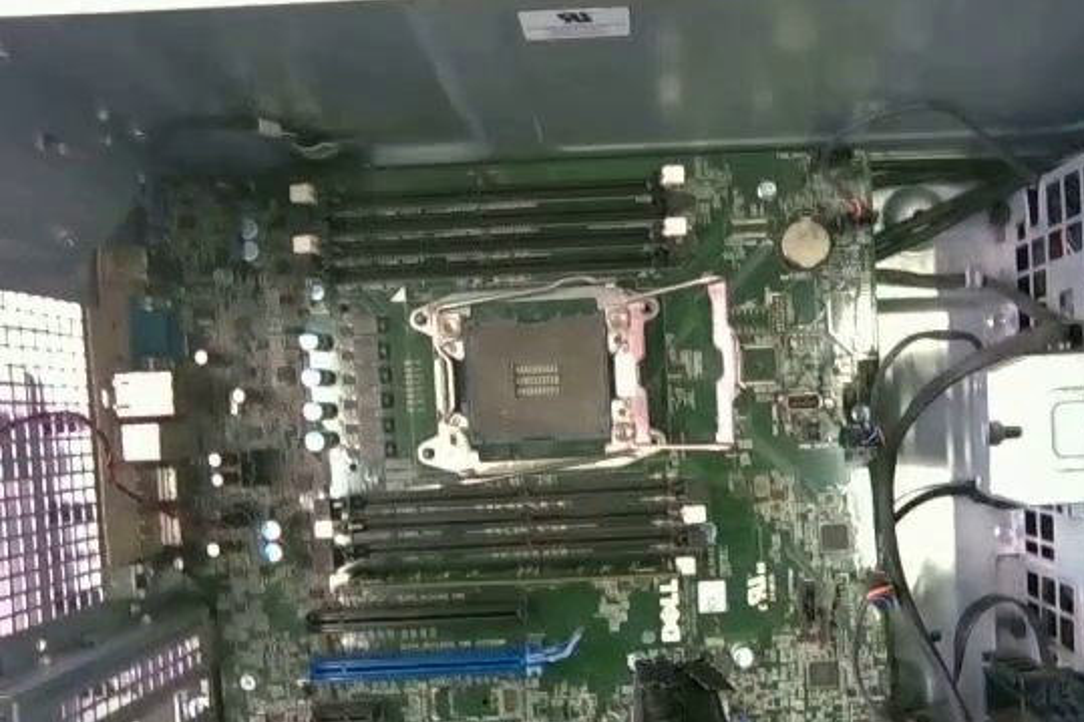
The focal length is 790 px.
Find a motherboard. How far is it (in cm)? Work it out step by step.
Location: (533, 433)
Edges: (167, 519), (874, 424)
Apparent span = √((874 - 167)² + (519 - 424)²) = 713 px
Actual span ≈ 29.1 cm
Depth = focal length · actual span / apparent span = 790 · 29.1 / 713 = 32.2 cm
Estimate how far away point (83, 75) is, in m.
0.232
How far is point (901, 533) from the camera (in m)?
0.349
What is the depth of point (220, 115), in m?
0.273
